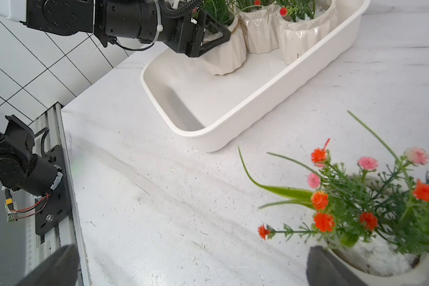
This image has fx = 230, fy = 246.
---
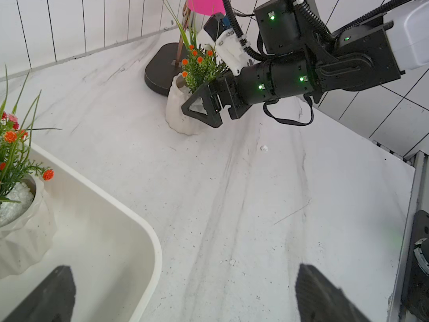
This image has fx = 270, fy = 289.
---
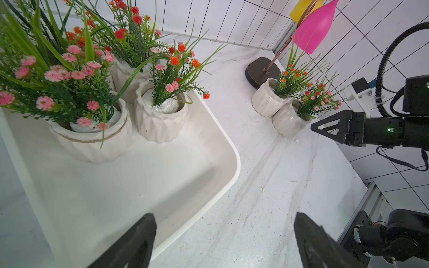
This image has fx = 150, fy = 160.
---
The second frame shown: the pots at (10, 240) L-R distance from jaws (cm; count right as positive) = -16.6
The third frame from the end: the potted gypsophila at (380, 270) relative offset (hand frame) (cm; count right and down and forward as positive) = [13.3, 7.1, 4.3]
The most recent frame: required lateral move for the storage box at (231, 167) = right
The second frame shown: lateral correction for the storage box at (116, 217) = left
